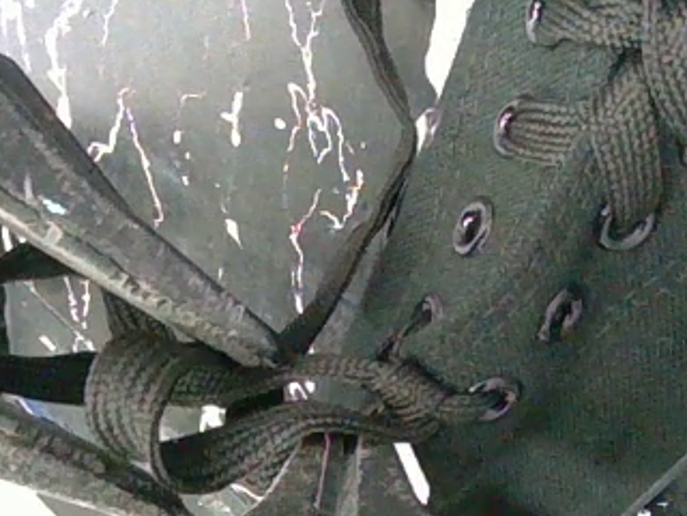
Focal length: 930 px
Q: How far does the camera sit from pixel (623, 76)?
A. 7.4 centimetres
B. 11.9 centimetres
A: B
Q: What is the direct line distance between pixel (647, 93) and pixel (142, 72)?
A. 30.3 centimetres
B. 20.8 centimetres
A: B
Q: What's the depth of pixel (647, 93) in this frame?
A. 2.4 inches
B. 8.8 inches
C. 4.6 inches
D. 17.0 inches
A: C
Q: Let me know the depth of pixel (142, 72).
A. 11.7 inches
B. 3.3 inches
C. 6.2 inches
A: A
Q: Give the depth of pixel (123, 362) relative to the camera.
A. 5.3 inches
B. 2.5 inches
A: A
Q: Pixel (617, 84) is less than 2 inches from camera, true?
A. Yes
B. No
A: B
